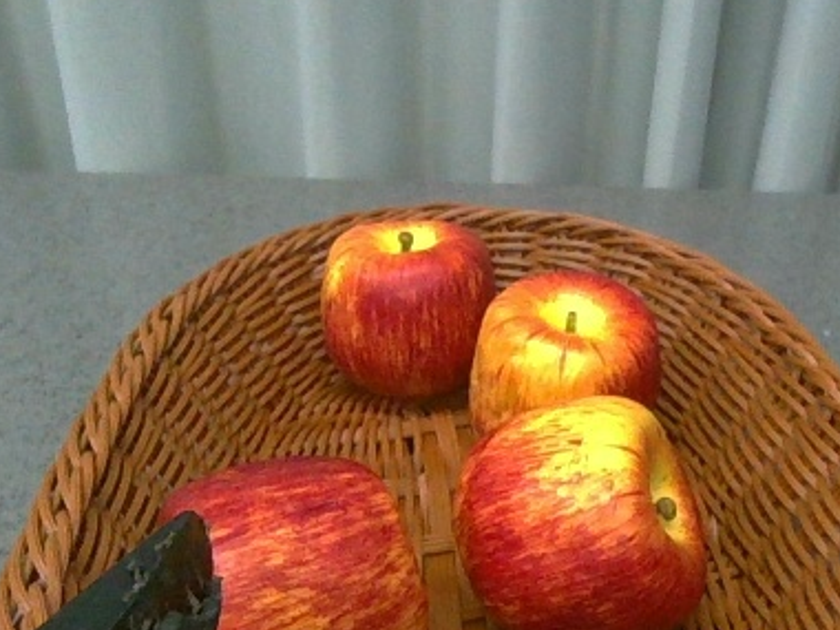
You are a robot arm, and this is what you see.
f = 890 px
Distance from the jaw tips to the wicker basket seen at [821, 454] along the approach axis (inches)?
5.5 inches.
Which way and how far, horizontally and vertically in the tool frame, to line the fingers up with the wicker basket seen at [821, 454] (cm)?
It's 9.5 centimeters to the right and 9.8 centimeters down in the gripper's frame.
